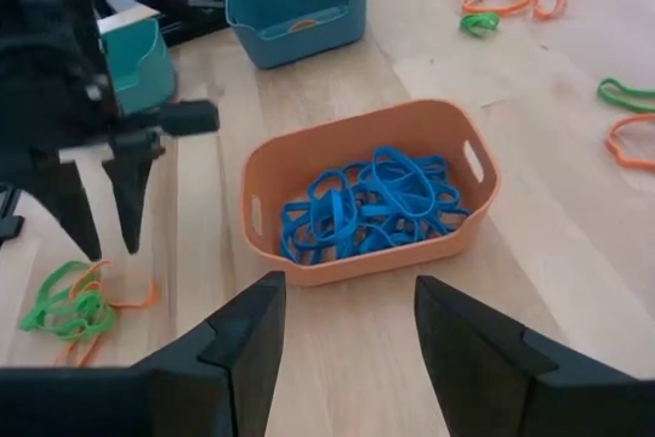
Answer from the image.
**How much further along its pointing direction must the tool tip go to reach the level of the orange basket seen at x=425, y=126 (cm)?**
roughly 19.2 centimetres

**If the end effector should aim straight at the orange basket, what in-plane move is needed (cm)?**
6.7 centimetres to the right, then 2.0 centimetres up

